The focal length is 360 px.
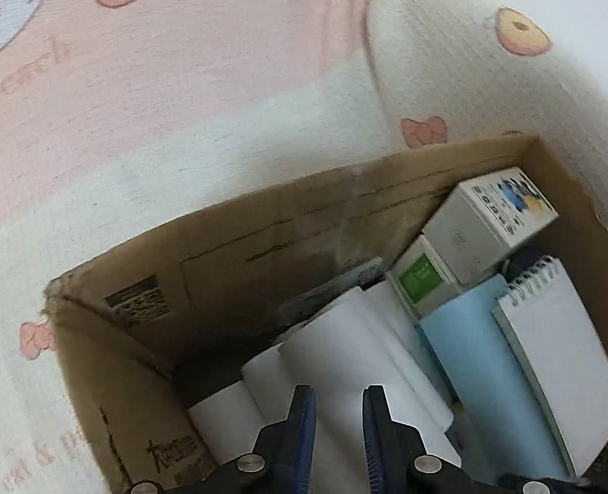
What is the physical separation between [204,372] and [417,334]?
5.65 inches

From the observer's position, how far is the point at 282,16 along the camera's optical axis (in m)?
0.34

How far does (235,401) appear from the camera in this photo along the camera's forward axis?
7.27 inches

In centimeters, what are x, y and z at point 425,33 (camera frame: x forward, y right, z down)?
(28.1, 10.5, -20.9)

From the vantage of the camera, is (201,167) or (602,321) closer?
(602,321)

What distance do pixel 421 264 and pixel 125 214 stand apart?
0.28 m

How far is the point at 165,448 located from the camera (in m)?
0.12

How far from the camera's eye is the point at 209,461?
0.16 meters

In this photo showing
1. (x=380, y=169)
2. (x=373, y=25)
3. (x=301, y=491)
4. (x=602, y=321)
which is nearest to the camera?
(x=301, y=491)

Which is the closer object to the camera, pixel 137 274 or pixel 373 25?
pixel 137 274

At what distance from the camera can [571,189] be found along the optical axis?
20.2cm

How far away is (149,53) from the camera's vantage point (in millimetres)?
304

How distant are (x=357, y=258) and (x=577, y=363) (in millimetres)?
160

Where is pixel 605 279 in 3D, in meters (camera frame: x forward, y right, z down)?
(0.190, 0.217, 0.013)

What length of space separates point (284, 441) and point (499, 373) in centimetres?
15.2

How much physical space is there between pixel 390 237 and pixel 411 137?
0.590ft

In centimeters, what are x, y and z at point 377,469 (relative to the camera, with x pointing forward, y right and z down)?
(7.3, 1.7, 5.4)

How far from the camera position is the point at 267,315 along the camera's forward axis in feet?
0.67

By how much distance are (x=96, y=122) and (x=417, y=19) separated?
0.33 metres

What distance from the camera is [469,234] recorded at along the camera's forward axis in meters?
0.19

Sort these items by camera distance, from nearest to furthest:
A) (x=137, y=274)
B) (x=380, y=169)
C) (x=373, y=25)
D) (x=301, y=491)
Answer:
(x=301, y=491) < (x=137, y=274) < (x=380, y=169) < (x=373, y=25)

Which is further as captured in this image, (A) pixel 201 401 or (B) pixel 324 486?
(A) pixel 201 401

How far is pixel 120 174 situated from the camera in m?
0.33
